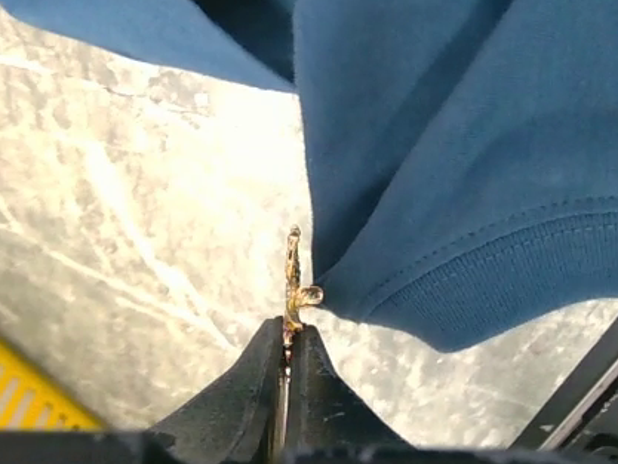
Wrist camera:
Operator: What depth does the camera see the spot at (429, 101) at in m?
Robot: around 0.129 meters
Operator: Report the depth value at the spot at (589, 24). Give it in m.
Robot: around 0.110 meters
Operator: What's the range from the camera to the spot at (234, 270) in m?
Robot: around 0.350 meters
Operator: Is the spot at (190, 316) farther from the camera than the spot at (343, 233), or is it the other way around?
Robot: the spot at (190, 316)
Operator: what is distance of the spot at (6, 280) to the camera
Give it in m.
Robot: around 0.383 meters
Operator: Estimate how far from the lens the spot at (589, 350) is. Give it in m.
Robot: around 0.351 meters
